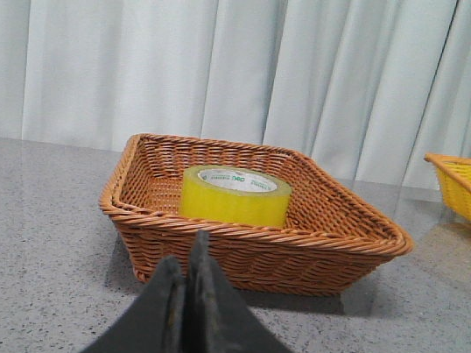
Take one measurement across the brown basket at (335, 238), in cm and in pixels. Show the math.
True size ~ 24.1 cm
Opposite edges: (99, 203), (403, 229)
Size in the image = sqrt((403 - 99)**2 + (229 - 203)**2) = 305 px
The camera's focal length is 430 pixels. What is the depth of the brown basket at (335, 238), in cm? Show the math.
Distance = focal length * true size / size in the image = 430 * 24.1 / 305 = 34.0 cm
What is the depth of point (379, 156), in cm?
81.4
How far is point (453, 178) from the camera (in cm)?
59.0
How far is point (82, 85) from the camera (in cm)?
74.7
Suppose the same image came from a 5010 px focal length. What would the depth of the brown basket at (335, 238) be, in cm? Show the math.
Distance = focal length * true size / size in the image = 5010 * 24.1 / 305 = 395.9 cm
